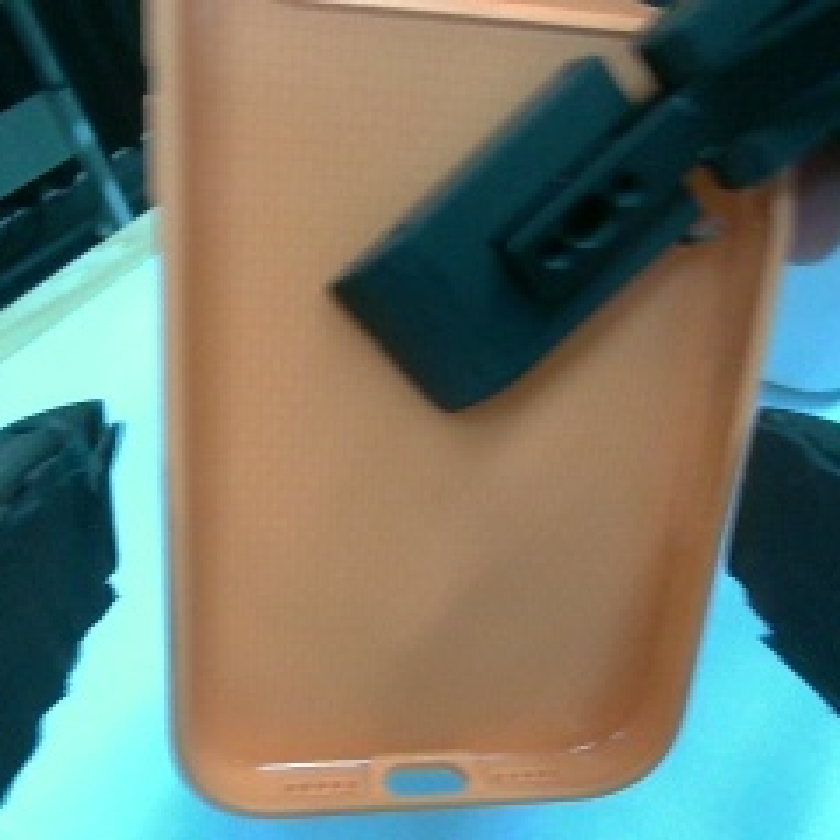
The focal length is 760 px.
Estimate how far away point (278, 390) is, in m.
0.09
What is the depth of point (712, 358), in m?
0.09
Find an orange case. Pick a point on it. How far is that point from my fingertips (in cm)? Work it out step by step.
Where the fingertips would meet: at (418, 471), depth ≈ 11.4 cm
Orange case: at (442, 568), depth ≈ 9.1 cm
Ahead = object depth − fingertip depth = 9.1 − 11.4 = -2.3 cm
Right of the fingertips ≈ 0.1 cm
Down from the fingertips ≈ 1.0 cm
Straight-line distance = √(ahead² + right² + down²) = √((-2.3)² + 0.1² + 1.0²) = 2.5 cm
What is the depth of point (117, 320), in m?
0.42
